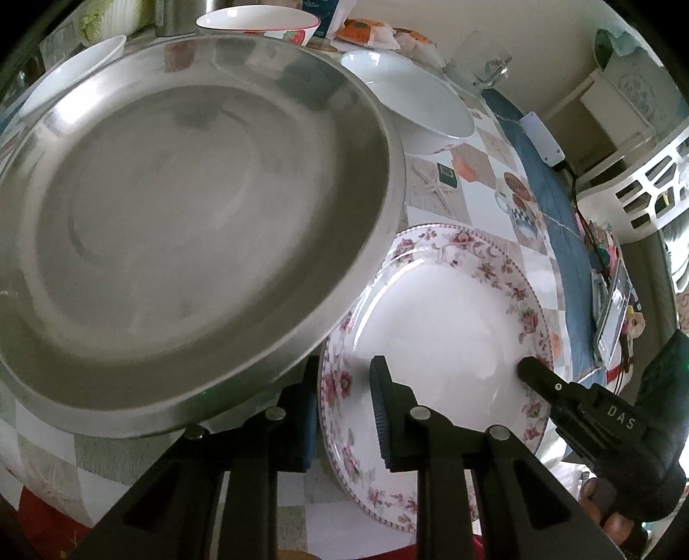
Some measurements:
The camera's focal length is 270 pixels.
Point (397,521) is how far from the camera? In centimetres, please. about 9.8 cm
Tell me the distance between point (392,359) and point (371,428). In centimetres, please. about 3.8 cm
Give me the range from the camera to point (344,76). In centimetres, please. about 11.3 cm
